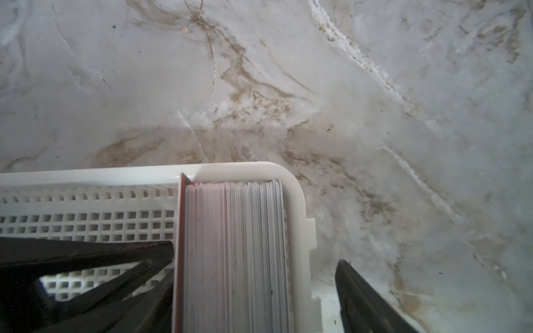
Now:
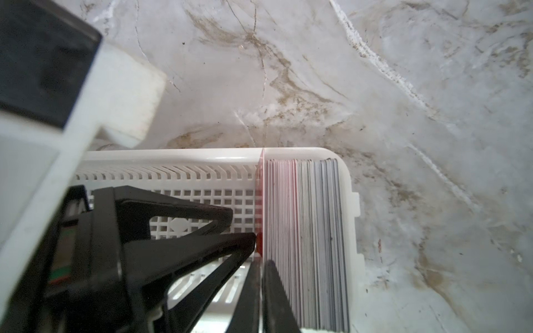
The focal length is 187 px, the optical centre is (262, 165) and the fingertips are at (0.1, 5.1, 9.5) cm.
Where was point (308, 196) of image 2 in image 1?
[241, 234]
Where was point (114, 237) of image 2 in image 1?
out of view
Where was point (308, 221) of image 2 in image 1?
[241, 268]
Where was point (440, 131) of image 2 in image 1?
[418, 129]
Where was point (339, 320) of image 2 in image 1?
out of view
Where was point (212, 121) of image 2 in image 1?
[151, 124]
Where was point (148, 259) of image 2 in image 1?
out of view
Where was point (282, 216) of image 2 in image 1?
[208, 262]
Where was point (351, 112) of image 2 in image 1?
[316, 109]
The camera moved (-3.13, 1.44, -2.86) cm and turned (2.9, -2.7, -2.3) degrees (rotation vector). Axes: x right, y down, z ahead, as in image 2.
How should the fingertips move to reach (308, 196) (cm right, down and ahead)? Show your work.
Same point in image 1: (241, 234)
Lens distortion: small
Without the rotation = (241, 234) rotated by (-2.9, 2.7, 2.3) degrees = (247, 244)
Parallax in x = 247 - 308 = -61 px
Pixels from centre = 247 - 262 = -15 px
Depth = (focal length * move right - pixels from centre * move ahead) / parallax = (187 * (-3.13) - (-15) * (-2.86)) / (-61) = (-585.31 - 42.9) / (-61) = -628.21 / (-61) = 10.3 cm
Right of the camera = (x - centre x) * depth / focal length = (308 - 262) * 10.3 / 187 = 2.5 cm
Down from the camera = (y - centre y) * depth / focal length = (196 - 165) * 10.3 / 187 = 1.7 cm
Offset = (right, down, depth) - fingertips = (2.5, 1.7, 10.3) - (0.1, 5.1, 9.5) = (2.4, -3.4, 0.8) cm
Between the fingers? no
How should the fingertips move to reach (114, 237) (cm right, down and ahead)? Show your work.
Same point in image 1: out of view, so can't triangulate
Depth by eye ≈ 8.1 cm
Right of the camera ≈ -6.4 cm
Down from the camera ≈ 2.9 cm
Offset = (right, down, depth) - fingertips = (-6.4, 2.9, 8.1) - (0.1, 5.1, 9.5) = (-6.5, -2.2, -1.4) cm
Between the fingers? no
